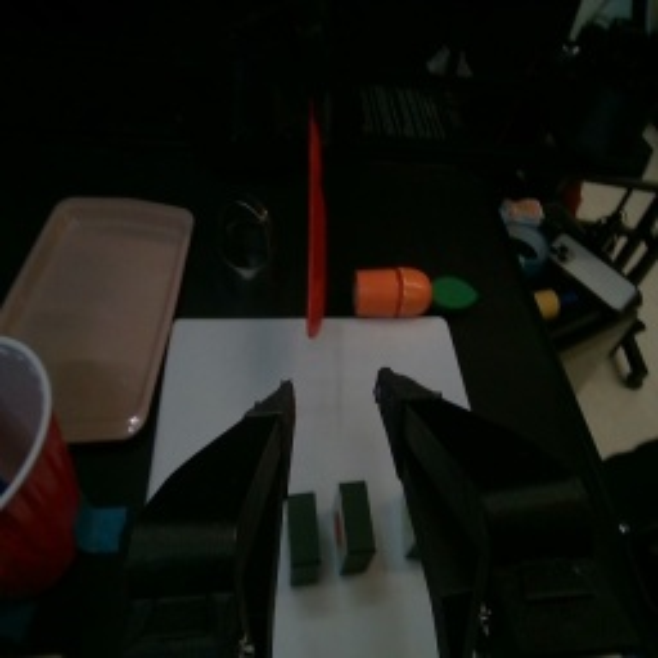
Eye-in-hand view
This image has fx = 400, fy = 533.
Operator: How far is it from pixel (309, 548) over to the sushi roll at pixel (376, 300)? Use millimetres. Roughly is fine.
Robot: I don't see any sushi roll in this image.
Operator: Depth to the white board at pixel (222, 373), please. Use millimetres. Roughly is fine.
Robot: The camera is separated from the white board at pixel (222, 373) by 339mm.
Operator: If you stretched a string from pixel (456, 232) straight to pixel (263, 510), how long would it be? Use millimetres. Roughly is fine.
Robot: A straight line from pixel (456, 232) to pixel (263, 510) would be 415mm long.
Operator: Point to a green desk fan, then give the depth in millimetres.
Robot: No green desk fan in view, so I can't say.
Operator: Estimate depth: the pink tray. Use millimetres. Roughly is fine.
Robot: The distance from the camera to the pink tray is 360mm.
